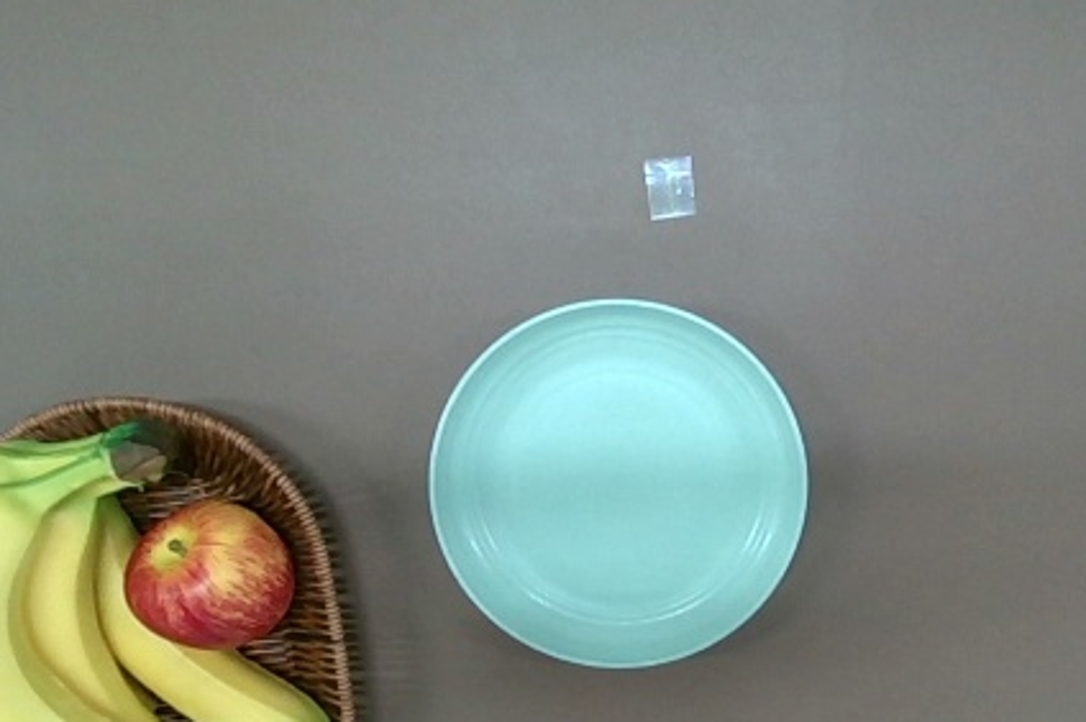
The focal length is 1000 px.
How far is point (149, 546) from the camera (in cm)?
48.9
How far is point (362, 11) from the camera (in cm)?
49.6
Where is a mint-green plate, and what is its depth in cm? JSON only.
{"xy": [615, 454], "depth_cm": 53.7}
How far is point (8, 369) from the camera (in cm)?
53.1
